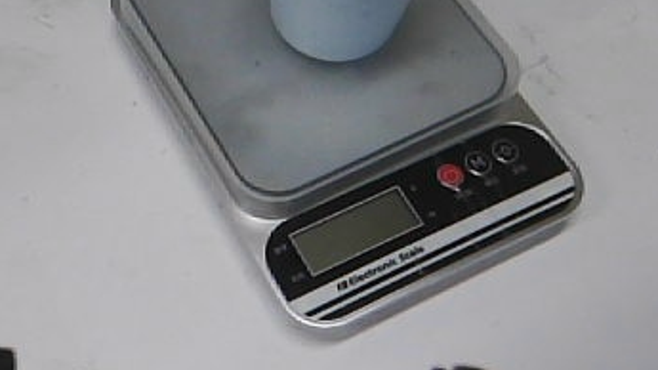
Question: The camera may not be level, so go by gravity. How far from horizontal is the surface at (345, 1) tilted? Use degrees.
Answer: 80°

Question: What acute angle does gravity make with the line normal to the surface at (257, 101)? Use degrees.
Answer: 2°

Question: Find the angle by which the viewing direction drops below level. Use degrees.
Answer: 59°

